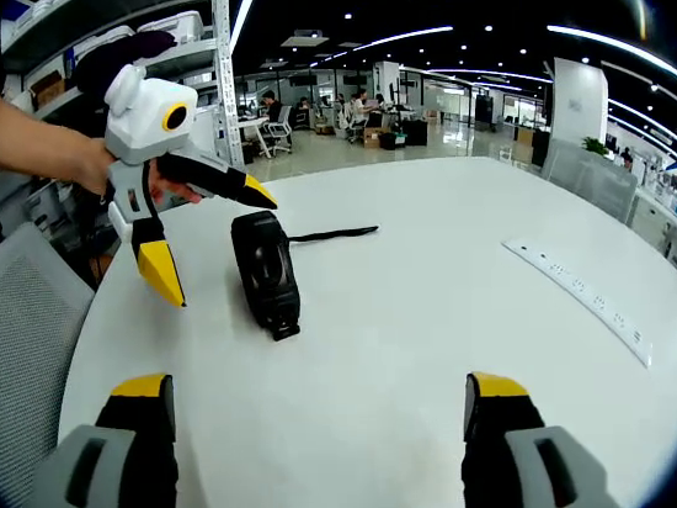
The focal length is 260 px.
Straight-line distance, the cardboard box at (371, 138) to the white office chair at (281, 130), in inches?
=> About 66.1 inches
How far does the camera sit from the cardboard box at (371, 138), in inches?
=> About 178.3 inches
